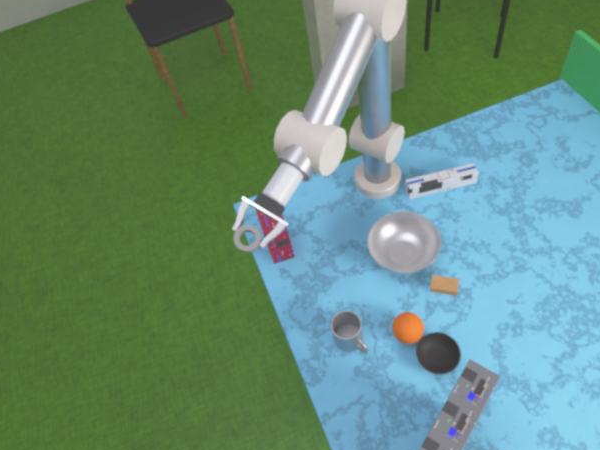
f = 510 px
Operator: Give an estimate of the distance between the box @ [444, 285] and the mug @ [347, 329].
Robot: roughly 0.27 m
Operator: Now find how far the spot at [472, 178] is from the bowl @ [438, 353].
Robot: roughly 0.53 m
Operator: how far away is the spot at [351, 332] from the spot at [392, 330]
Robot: roughly 0.11 m
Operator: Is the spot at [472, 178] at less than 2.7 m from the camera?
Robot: yes
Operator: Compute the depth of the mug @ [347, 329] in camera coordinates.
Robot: roughly 1.24 m
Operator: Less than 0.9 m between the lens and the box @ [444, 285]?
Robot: no
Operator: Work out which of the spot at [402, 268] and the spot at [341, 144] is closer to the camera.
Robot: the spot at [341, 144]
